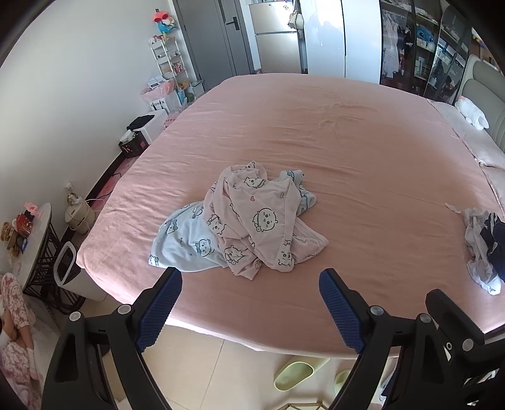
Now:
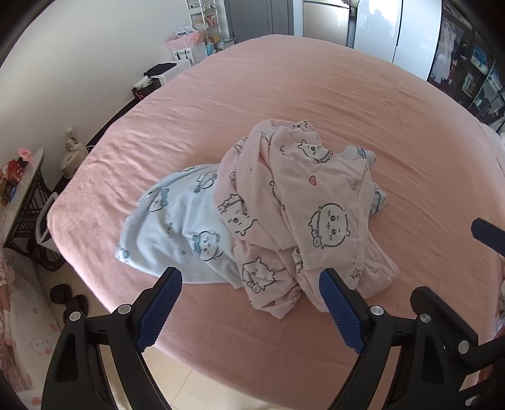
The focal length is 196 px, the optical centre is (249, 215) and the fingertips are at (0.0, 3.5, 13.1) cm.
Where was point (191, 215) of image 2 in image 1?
[192, 231]
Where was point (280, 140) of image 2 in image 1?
[232, 181]
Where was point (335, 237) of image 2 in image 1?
[269, 225]
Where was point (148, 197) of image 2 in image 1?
[165, 226]
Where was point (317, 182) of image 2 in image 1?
[255, 199]
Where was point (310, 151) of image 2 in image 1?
[250, 183]
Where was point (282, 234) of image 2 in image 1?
[241, 229]
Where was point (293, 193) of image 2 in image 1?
[242, 207]
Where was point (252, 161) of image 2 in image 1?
[220, 195]
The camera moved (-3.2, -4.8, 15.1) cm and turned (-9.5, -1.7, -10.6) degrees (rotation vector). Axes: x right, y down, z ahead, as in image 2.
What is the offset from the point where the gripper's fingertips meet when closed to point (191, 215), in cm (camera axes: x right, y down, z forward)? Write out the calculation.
In image 1: (192, 231)
Lens distortion: small
Without the rotation = (192, 231) rotated by (9.5, 1.7, 10.6) degrees = (199, 188)
Disparity in y = 188 − 215 = -27 px
Pixels from centre = 188 − 215 = -27 px
Depth = (focal length × move down − pixels from centre × move ahead) ÷ disparity = (196 × (-4.8) − (-27) × 15.1) ÷ (-27) = (-940.8 − (-407.7)) ÷ (-27) = -533.1 ÷ (-27) = 19.7 cm
Right of the camera ≈ -6.1 cm
Down from the camera ≈ 0.0 cm
From the fingertips = (right, down, depth) − fingertips = (-6.1, 0.0, 19.7) − (0.0, 3.5, 13.1) = (-6.1, -3.5, 6.6) cm
Would closing now pinch that exact spot? no
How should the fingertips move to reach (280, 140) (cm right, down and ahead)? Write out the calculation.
In image 1: (232, 181)
Lens distortion: too large to triangulate
Depth by eye ≈ 17.6 cm
Right of the camera ≈ 2.9 cm
Down from the camera ≈ -7.2 cm
From the fingertips = (right, down, depth) − fingertips = (2.9, -7.2, 17.6) − (0.0, 3.5, 13.1) = (2.9, -10.7, 4.5) cm
Would closing now pinch that exact spot? no
